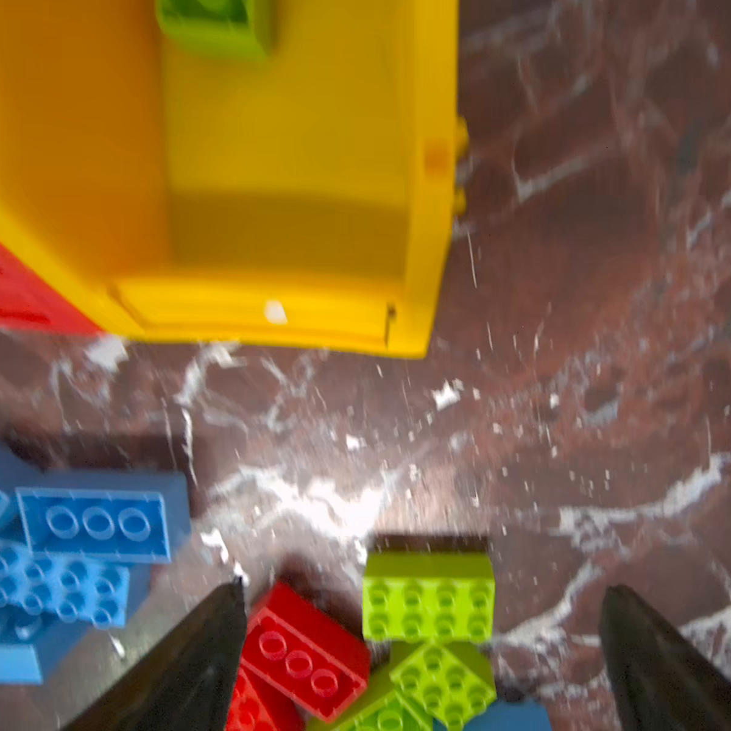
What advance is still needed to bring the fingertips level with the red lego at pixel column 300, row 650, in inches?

2.6 in.

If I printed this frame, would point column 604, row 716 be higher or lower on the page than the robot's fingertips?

Lower.

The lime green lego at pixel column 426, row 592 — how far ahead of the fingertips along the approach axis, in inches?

2.9 in.

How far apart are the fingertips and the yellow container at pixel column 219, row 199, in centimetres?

15.7 cm.

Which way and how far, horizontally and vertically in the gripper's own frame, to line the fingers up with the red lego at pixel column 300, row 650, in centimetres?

Left 5.7 cm, down 12.5 cm.

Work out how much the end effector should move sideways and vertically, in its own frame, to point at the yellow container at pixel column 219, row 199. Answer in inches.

Left 3.1 in, up 2.7 in.

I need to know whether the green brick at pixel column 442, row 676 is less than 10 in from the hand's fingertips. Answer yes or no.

Yes.

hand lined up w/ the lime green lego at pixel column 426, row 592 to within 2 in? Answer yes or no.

No.

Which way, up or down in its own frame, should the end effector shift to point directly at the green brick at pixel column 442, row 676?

Down.

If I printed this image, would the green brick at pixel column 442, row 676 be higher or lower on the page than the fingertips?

Lower.

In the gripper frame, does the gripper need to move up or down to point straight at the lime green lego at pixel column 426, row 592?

Down.

